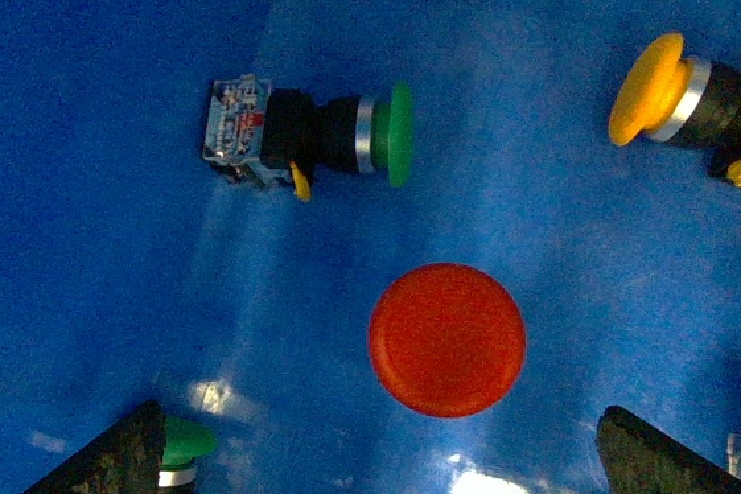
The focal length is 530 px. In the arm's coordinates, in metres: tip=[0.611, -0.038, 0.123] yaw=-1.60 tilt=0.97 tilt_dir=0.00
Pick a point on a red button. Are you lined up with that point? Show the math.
Red button: at (448, 338)
Where the gripper would land, going straight down: (357, 483)
Gap right in the picture ≈ 0.018 m
Gap up in the picture ≈ 0.022 m
Picture right, in the arm's axes = (cos(yaw), sin(yaw)) = (cos(-1.60), sin(-1.60)) = (-0.029, -1.000)
Picture up, in the arm's axes = (-sin(yaw), cos(yaw)) = (1.000, -0.029)
Move = gap right · picture right + gap up · picture up = 0.018 · (-0.029, -1.000) + 0.022 · (1.000, -0.029) = (0.021, -0.019) m
New position = tip + move = (0.611, -0.038) + (0.021, -0.019) = (0.632, -0.057) m
Length of the move = √(0.021² + (-0.019)²) = 0.028 m
Lined up (within 0.02 m)? 0.028 ≥ 0.02, so no
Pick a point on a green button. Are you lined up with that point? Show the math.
Green button: at (329, 131)
Where the gripper would land, going straight down: (357, 483)
Gap right in the picture ≈ -0.011 m
Gap up in the picture ≈ 0.116 m
Picture right, in the arm's axes = (cos(yaw), sin(yaw)) = (cos(-1.60), sin(-1.60)) = (-0.029, -1.000)
Picture up, in the arm's axes = (-sin(yaw), cos(yaw)) = (1.000, -0.029)
Move = gap right · picture right + gap up · picture up = -0.011 · (-0.029, -1.000) + 0.116 · (1.000, -0.029) = (0.116, 0.008) m
New position = tip + move = (0.611, -0.038) + (0.116, 0.008) = (0.727, -0.030) m
Length of the move = √(0.116² + 0.008²) = 0.116 m
Lined up (within 0.02 m)? 0.116 ≥ 0.02, so no
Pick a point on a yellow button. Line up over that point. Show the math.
Yellow button: at (661, 86)
Where the gripper would land, going straight down: (357, 483)
Gap right in the picture ≈ 0.101 m
Gap up in the picture ≈ 0.118 m
Picture right, in the arm's axes = (cos(yaw), sin(yaw)) = (cos(-1.60), sin(-1.60)) = (-0.029, -1.000)
Picture up, in the arm's axes = (-sin(yaw), cos(yaw)) = (1.000, -0.029)
Move = gap right · picture right + gap up · picture up = 0.101 · (-0.029, -1.000) + 0.118 · (1.000, -0.029) = (0.115, -0.104) m
New position = tip + move = (0.611, -0.038) + (0.115, -0.104) = (0.726, -0.142) m
Length of the move = √(0.115² + (-0.104)²) = 0.155 m
Lined up already (within 0.02 m)? 0.155 ≥ 0.02, so no
